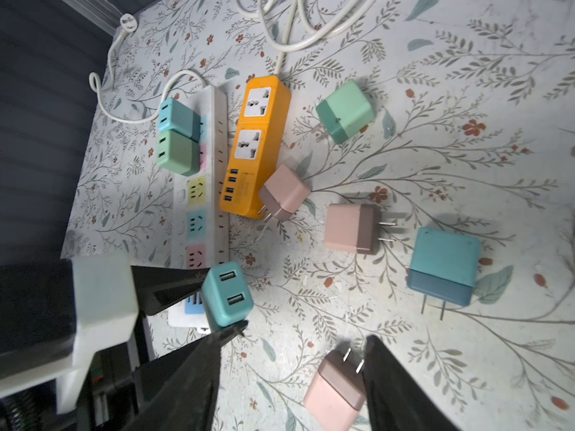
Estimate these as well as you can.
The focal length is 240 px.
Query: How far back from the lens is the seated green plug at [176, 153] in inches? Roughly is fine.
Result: Around 12 inches
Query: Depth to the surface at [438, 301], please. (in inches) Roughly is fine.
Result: Around 8 inches
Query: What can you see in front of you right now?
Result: Colourful plugs and two power strips are on a table with a floral pattern, and a black gripper on the left is holding a teal plug.
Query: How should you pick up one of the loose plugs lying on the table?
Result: Grip it by its plastic body and avoid bending the metal prongs.
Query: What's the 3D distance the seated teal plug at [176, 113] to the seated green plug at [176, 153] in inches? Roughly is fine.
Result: Around 2 inches
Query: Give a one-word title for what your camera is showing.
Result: Plugs
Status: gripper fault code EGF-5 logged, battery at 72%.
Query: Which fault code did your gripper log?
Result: EGF-5
